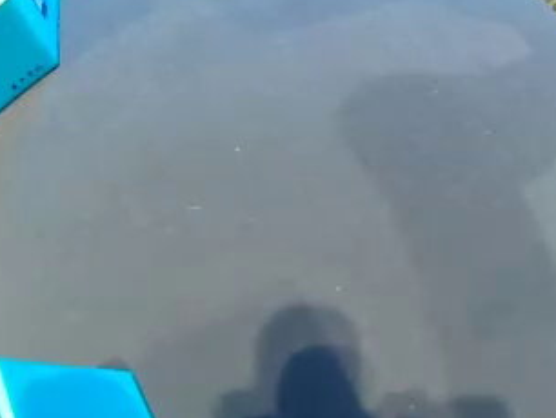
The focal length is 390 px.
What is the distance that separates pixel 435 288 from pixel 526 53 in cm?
32.0

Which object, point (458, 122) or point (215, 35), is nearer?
point (458, 122)

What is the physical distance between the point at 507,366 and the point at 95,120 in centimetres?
44.6

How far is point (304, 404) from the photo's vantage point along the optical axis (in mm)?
237

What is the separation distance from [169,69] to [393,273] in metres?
0.309

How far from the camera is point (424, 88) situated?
1.118ft

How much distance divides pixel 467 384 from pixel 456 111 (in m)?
0.242

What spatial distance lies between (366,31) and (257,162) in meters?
0.199

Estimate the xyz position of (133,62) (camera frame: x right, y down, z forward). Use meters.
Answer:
(-0.170, -0.176, 0.405)

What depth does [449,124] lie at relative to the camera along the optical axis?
320 millimetres

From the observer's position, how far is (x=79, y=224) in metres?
0.322

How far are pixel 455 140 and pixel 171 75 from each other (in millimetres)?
286

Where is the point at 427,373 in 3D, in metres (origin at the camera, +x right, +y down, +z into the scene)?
(0.104, 0.113, 0.235)

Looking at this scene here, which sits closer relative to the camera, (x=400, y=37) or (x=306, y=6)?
(x=400, y=37)

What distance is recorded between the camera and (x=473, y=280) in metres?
0.259

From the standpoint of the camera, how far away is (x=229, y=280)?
0.281 metres

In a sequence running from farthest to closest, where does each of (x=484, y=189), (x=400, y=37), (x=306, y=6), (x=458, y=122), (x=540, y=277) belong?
(x=306, y=6)
(x=400, y=37)
(x=458, y=122)
(x=484, y=189)
(x=540, y=277)

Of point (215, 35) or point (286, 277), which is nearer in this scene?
point (286, 277)

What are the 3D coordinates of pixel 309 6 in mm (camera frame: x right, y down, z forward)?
(25, -243, 411)

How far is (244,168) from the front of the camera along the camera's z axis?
12.61 inches

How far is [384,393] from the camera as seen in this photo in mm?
233

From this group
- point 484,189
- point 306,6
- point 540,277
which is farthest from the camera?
point 306,6

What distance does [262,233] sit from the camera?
29.3 centimetres
